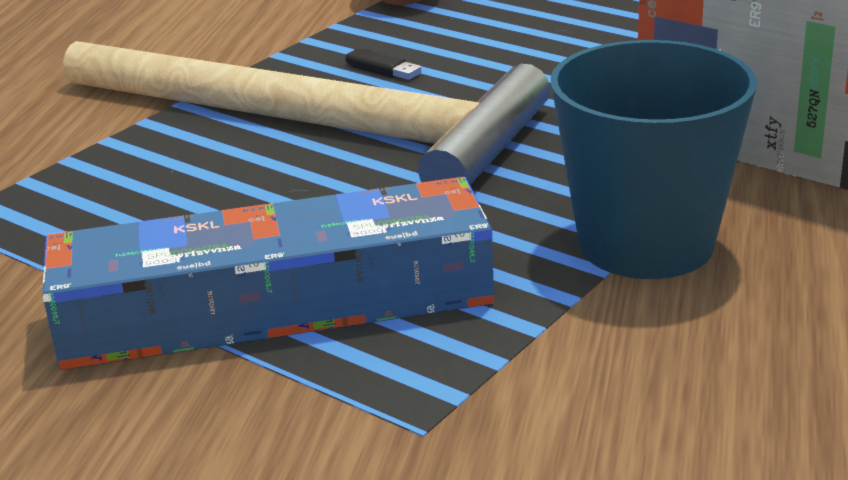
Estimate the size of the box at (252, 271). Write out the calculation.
Actual size ≈ 18.2 cm
Edge pixels: (44, 303), (491, 235)
Size in pixels = sqrt((491 - 44)^2 + (303 - 235)^2) = 452 px
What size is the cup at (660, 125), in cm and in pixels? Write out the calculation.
Actual size ≈ 10.7 cm
Edge pixels: (646, 40), (685, 273)
Size in pixels = sqrt((685 - 646)^2 + (273 - 40)^2) = 236 px
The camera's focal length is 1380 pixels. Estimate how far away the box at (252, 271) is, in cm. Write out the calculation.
Distance from the camera = focal length * actual size / size in pixels = 1380 * 18.2 / 452 = 55.6 cm
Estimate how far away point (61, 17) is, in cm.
91.5
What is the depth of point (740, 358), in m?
0.546
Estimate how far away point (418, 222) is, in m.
0.574
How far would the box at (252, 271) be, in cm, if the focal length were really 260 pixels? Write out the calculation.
Distance from the camera = focal length * actual size / size in pixels = 260 * 18.2 / 452 = 10.5 cm
